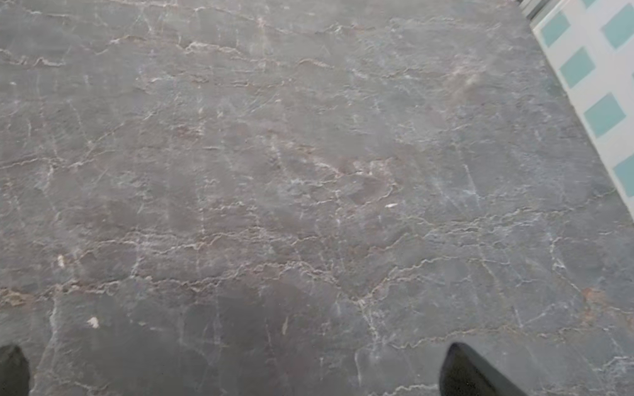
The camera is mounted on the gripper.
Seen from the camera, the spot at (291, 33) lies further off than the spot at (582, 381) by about 1.9 inches.
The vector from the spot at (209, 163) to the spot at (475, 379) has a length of 6.8 inches.
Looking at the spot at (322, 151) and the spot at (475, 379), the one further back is the spot at (322, 151).
